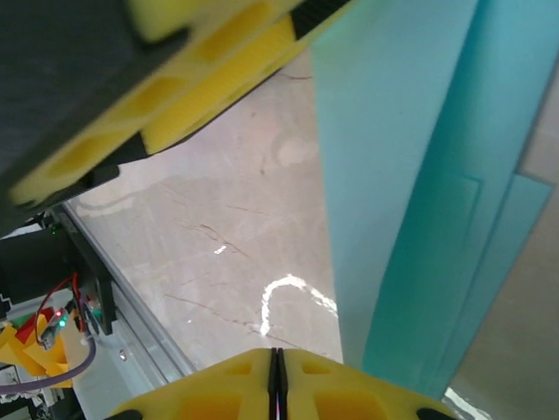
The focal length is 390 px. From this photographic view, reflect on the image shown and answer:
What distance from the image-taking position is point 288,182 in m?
0.11

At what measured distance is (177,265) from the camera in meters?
0.19

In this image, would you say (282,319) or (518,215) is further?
(282,319)

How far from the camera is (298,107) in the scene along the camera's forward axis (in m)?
0.10

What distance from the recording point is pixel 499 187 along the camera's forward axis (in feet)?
0.22

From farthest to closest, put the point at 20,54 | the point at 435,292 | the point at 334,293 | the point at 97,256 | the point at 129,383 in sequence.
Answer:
1. the point at 129,383
2. the point at 97,256
3. the point at 334,293
4. the point at 435,292
5. the point at 20,54

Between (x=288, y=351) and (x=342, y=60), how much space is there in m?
0.07

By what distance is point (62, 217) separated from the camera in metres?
0.38

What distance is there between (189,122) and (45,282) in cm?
33.8

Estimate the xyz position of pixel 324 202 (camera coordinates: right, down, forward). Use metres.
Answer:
(0.012, -0.002, 0.102)

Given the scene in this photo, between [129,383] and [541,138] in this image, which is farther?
[129,383]

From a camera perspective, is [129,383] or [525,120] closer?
[525,120]

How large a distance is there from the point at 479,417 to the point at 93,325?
0.38m

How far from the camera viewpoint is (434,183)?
77 mm

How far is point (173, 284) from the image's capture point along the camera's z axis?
202 mm

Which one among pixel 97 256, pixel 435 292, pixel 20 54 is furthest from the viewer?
pixel 97 256

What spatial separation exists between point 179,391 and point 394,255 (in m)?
0.05

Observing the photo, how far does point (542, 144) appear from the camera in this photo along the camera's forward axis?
62mm

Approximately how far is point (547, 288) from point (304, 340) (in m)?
0.07

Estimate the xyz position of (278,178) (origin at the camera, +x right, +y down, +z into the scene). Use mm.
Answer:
(0, -9, 115)

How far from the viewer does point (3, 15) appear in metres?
0.03

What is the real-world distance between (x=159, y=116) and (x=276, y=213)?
4.9cm

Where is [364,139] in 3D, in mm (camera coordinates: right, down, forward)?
(19, -16, 88)
